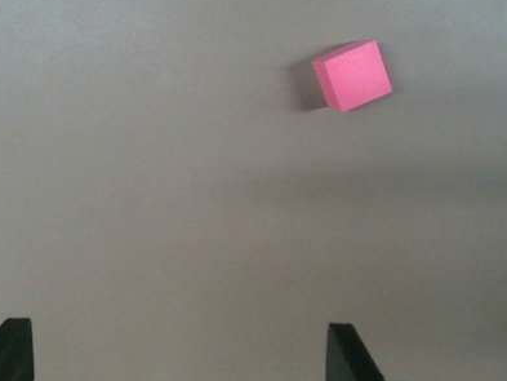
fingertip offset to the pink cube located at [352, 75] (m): right by 0.161 / up by 0.122 / forward by 0.385
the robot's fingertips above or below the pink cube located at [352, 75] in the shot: below
